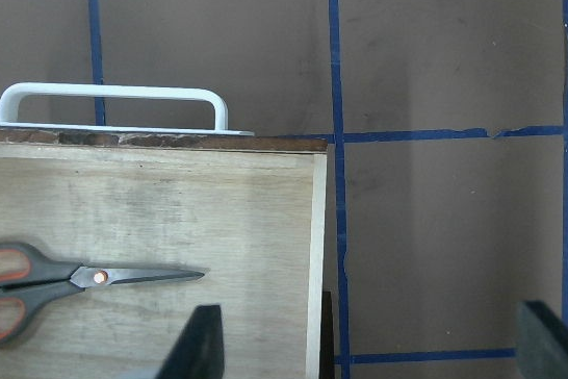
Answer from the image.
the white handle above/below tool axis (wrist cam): up: 72 mm
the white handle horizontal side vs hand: left
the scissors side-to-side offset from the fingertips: left: 240 mm
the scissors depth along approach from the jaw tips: 200 mm
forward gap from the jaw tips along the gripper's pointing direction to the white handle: 200 mm
